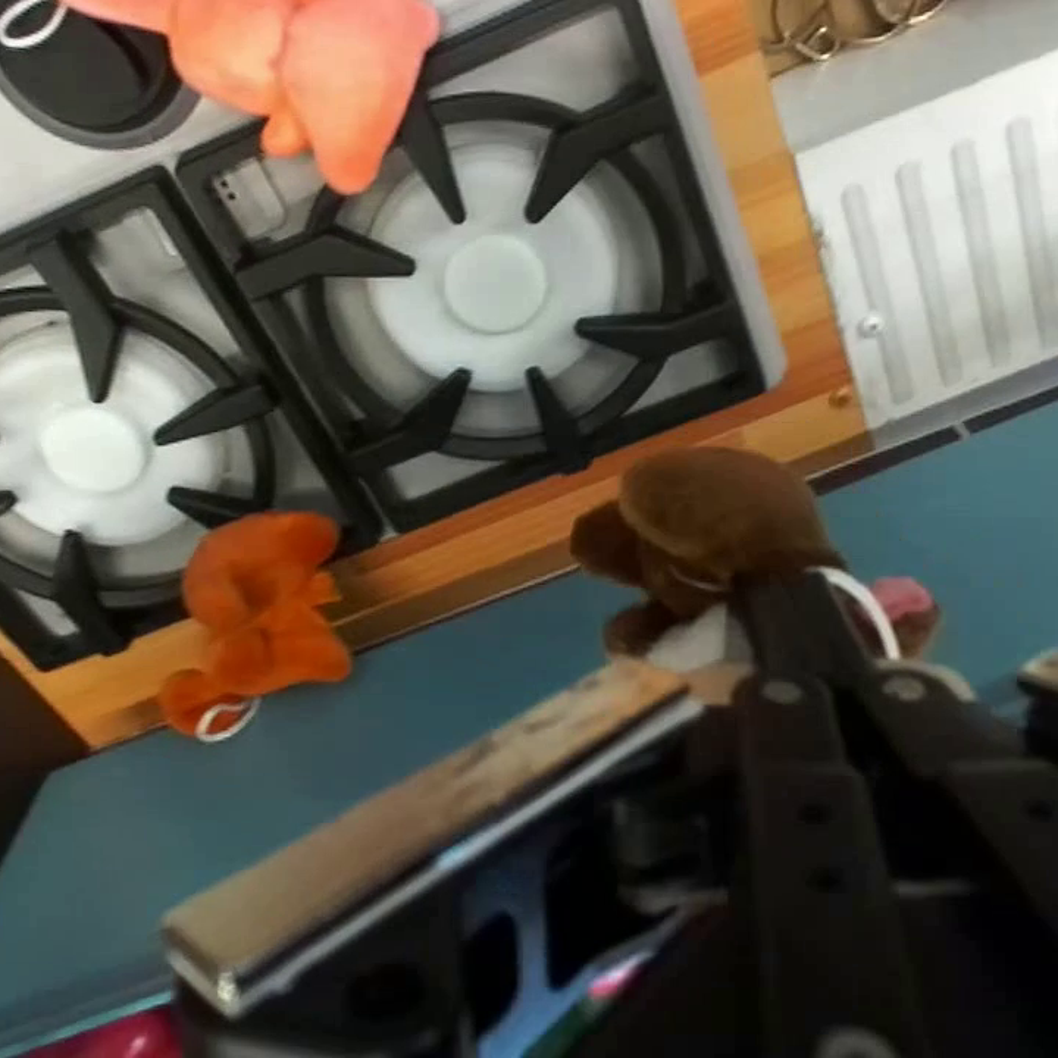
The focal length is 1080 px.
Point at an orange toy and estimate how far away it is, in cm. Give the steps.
Pixel: (260, 585)
Edge pixels: (239, 521), (257, 695)
Span in the image = √((257 − 239)² + (695 − 521)²) = 175 px
Actual span ≈ 6.0 cm
Depth = focal length × actual span / span in the image = 1080 × 6.0 / 175 = 37.0 cm
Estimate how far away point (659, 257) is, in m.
0.33
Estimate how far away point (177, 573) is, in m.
0.37
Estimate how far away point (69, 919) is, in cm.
33.0
